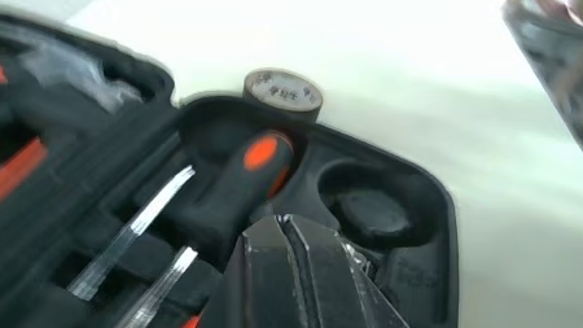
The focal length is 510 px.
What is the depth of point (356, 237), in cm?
21.3
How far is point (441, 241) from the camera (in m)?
0.21
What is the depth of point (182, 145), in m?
0.22
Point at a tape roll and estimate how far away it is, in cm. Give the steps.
Location: (284, 92)
Edge pixels: (246, 75), (320, 105)
Apparent size = √((320 - 246)² + (105 - 75)²) = 80 px
Physical size ≈ 4.7 cm
Depth = focal length · physical size / apparent size = 510 · 4.7 / 80 = 30.0 cm
